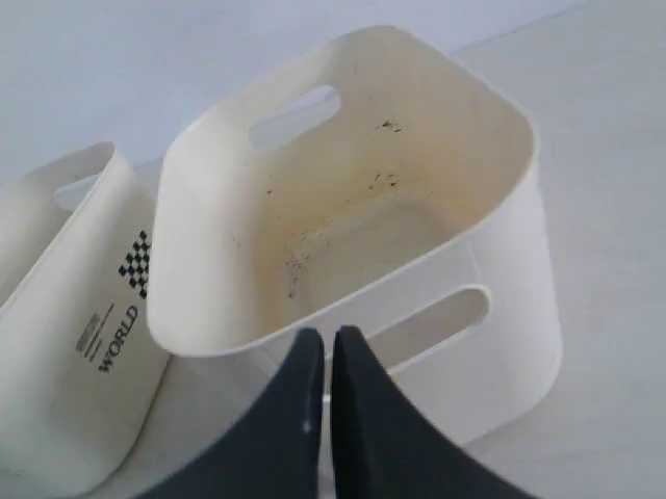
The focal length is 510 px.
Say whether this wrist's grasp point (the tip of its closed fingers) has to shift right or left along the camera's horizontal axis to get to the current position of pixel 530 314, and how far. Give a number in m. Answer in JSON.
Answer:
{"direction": "right", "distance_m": 0.083}

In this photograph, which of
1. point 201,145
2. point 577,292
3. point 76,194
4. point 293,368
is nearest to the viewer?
point 293,368

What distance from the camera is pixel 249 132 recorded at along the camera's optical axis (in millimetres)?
405

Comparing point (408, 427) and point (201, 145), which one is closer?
point (408, 427)

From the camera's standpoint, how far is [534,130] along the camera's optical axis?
0.630 ft

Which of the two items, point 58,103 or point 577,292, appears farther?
point 58,103

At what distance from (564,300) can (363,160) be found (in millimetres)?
187

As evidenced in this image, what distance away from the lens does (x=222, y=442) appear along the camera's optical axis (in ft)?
0.240

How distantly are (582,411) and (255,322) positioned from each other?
0.757 ft

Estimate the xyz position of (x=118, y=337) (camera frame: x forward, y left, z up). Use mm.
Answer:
(369, 152, -78)

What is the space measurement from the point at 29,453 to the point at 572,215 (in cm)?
37.8

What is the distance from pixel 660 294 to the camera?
275 mm

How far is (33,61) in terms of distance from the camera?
65.1 centimetres

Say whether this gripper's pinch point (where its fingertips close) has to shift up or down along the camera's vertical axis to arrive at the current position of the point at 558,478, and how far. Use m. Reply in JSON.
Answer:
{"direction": "down", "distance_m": 0.082}

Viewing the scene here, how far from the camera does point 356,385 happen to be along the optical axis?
0.089 metres

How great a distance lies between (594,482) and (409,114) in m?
0.245

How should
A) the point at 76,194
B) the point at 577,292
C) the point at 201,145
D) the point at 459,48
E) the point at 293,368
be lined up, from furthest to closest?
the point at 459,48 > the point at 76,194 > the point at 201,145 > the point at 577,292 > the point at 293,368

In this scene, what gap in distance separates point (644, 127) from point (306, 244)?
271 millimetres

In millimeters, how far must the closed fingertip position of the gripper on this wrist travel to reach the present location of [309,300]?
273

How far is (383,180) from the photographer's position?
424 millimetres

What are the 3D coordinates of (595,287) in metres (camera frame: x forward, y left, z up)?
(0.295, -0.151, -0.034)

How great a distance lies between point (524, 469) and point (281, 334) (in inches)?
5.87

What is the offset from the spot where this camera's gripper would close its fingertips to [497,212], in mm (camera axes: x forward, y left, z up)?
(54, -57, 37)

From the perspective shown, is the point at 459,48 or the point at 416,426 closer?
the point at 416,426

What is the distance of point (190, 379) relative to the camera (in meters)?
0.391

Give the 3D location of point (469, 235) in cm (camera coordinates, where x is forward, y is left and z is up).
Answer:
(17.3, -4.6, -0.3)

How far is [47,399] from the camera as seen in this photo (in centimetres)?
31.7
